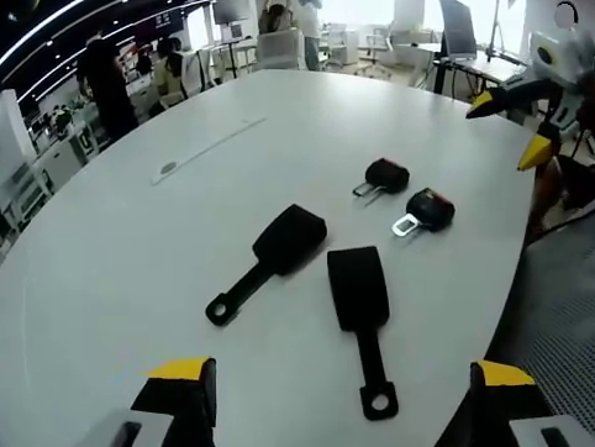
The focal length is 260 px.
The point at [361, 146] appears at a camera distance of 42.6 cm.
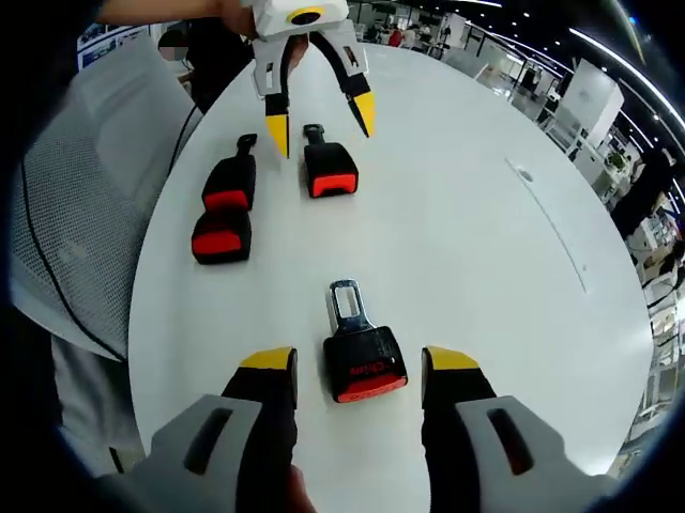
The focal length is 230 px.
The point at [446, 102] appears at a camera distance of 48.6 cm.
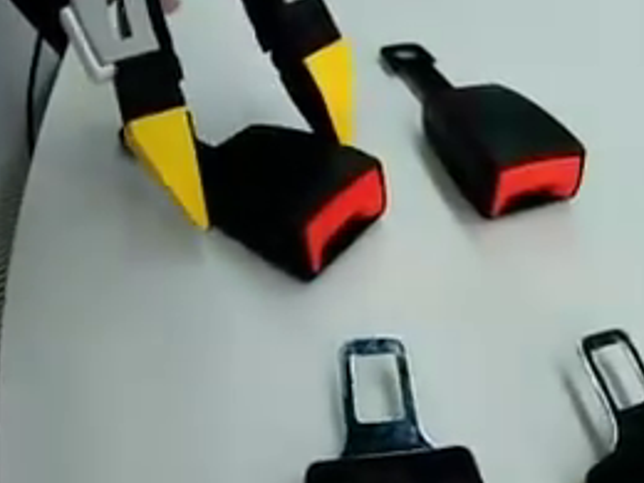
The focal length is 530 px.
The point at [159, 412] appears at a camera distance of 17.2 cm.
